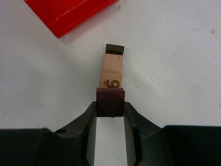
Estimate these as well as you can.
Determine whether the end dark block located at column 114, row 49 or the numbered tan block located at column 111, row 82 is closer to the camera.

the numbered tan block

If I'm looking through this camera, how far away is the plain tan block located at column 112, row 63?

20.8 centimetres

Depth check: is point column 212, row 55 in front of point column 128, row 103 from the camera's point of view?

no

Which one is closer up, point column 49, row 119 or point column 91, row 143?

point column 91, row 143

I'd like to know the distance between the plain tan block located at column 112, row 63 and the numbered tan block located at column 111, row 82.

3.8 centimetres

